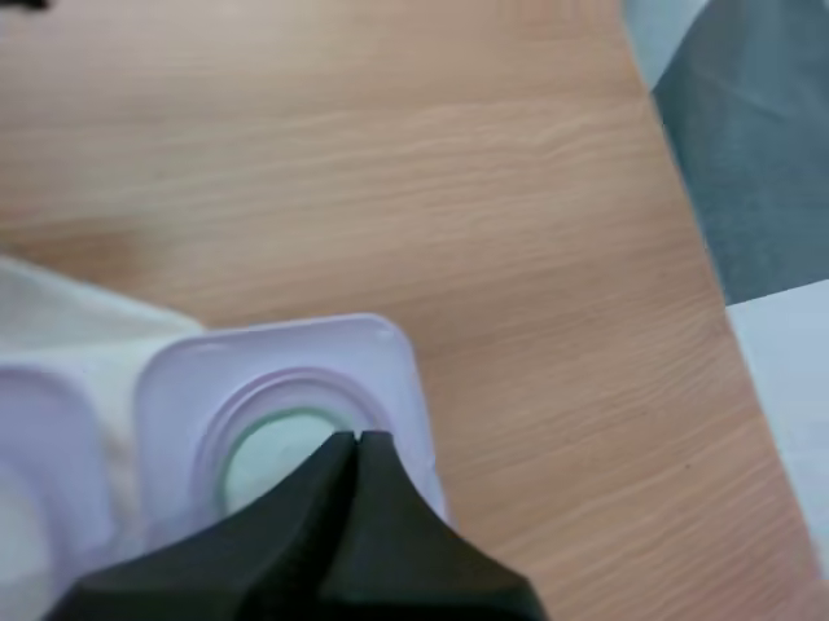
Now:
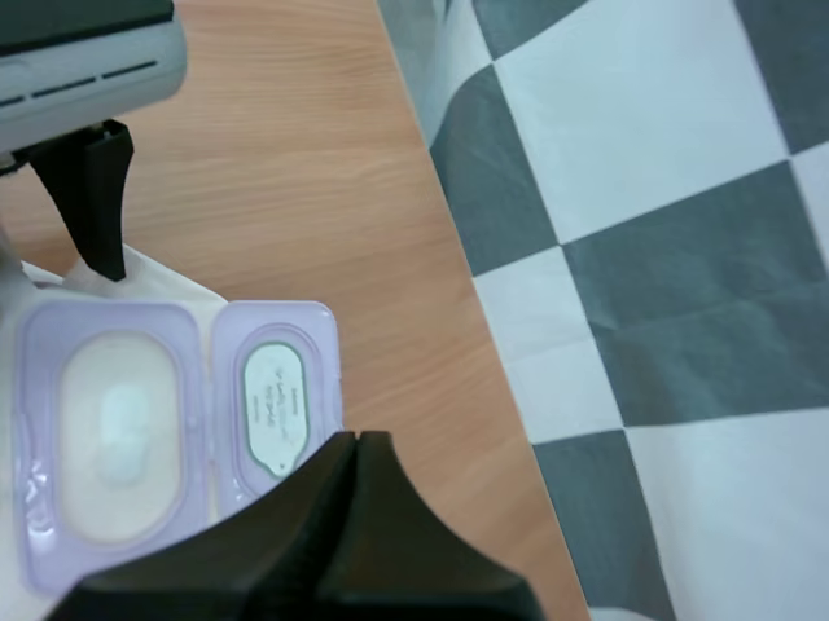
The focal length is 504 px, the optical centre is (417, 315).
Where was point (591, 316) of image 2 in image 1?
out of view
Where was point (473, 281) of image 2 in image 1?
[729, 313]
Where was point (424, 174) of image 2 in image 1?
[645, 139]
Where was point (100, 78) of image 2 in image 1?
out of view
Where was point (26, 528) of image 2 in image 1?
out of view
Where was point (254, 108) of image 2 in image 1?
[383, 42]
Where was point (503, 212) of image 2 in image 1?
[796, 194]
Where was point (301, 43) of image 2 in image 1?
out of view
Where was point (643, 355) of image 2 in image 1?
out of view
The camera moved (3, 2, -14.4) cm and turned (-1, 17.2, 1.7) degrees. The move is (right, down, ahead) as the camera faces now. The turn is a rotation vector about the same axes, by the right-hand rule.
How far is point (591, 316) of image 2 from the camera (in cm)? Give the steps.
Same point in image 1: out of view, so can't triangulate
Depth by eye ≈ 40.1 cm
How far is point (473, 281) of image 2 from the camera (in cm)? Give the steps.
Same point in image 1: (729, 313)
Lens distortion: small
Without the rotation = (729, 313) rotated by (1, -17.2, -1.7) degrees = (548, 299)
Disparity in x = 548 − 473 = 75 px
Pixels from centre = 548 − 417 = 131 px
Depth = (focal length × move right − pixels from centre × move ahead) / disparity = (504 × 3 − 131 × (-14.4)) / 75 = (1512 − (-1886.4)) / 75 = 3398.4 / 75 = 45.3 cm
